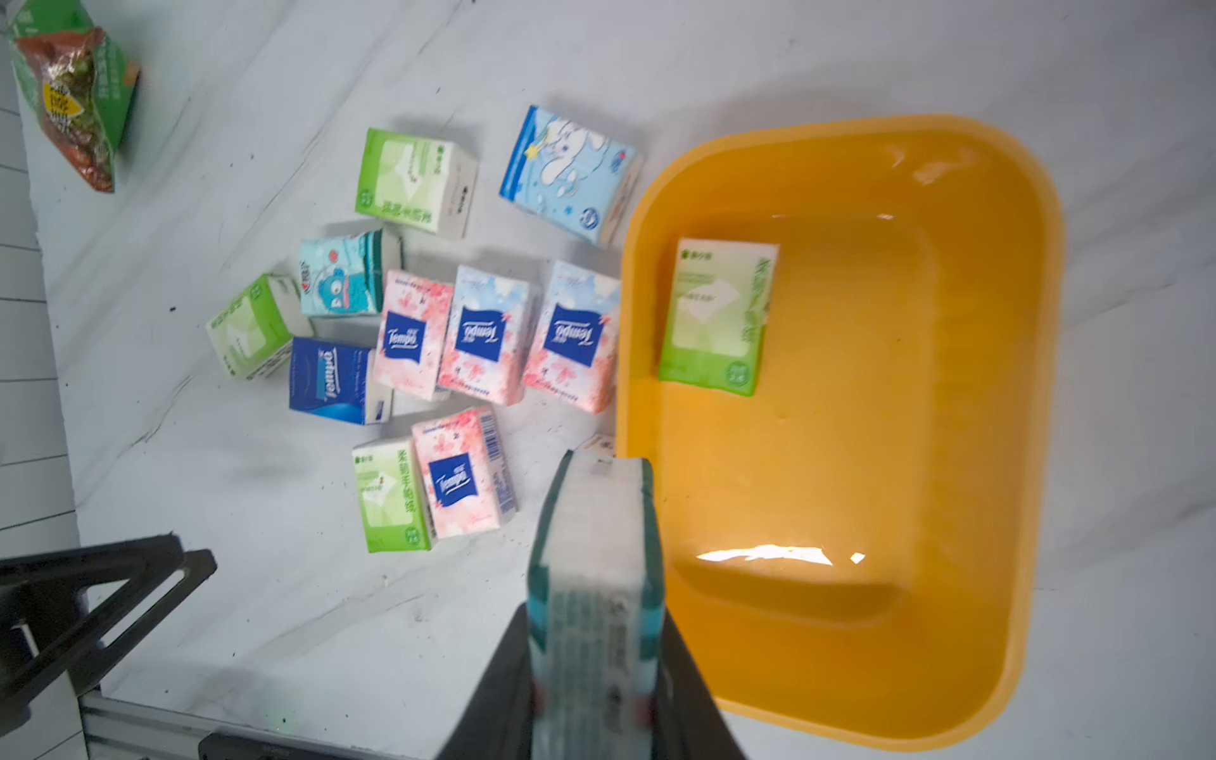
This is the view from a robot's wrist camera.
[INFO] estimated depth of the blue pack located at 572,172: 24.6 cm
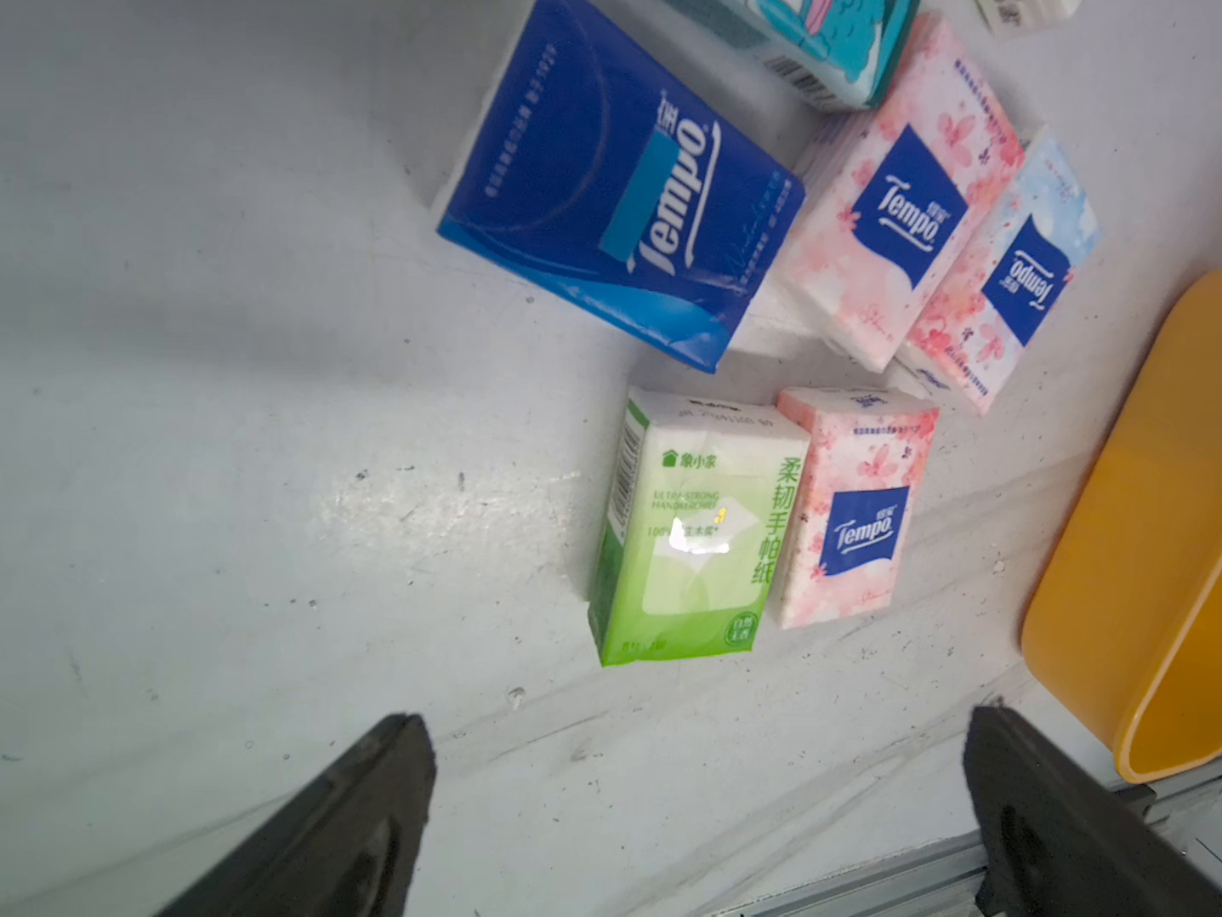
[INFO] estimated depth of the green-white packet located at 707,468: 15.4 cm
